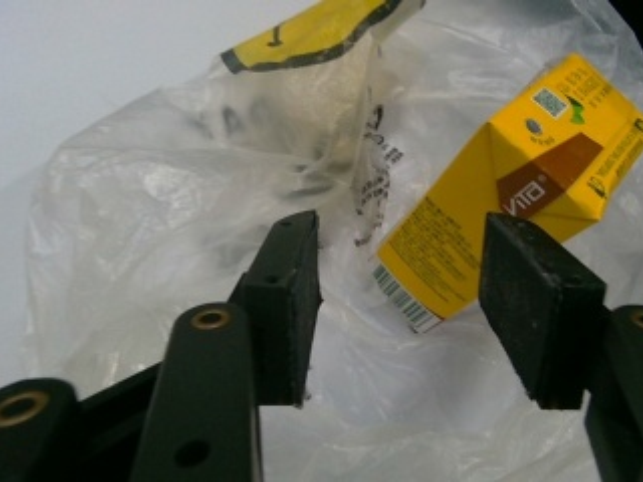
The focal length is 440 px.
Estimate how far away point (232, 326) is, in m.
0.071
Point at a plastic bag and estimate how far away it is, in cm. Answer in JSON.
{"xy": [250, 145], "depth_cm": 21.1}
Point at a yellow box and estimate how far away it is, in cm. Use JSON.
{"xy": [539, 167], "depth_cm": 11.6}
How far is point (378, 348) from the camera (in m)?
0.191
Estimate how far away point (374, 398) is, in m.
0.181
